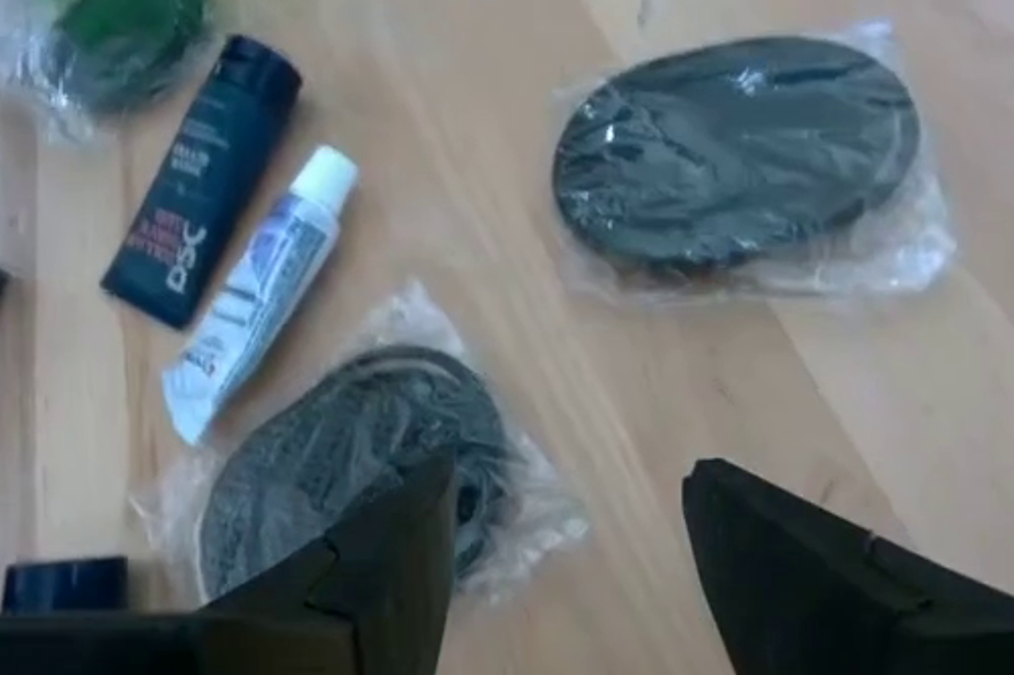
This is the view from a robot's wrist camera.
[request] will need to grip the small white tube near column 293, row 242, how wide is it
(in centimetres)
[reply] 2.3 centimetres
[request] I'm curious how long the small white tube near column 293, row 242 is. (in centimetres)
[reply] 9.9 centimetres
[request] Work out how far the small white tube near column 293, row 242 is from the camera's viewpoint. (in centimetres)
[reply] 20.0 centimetres
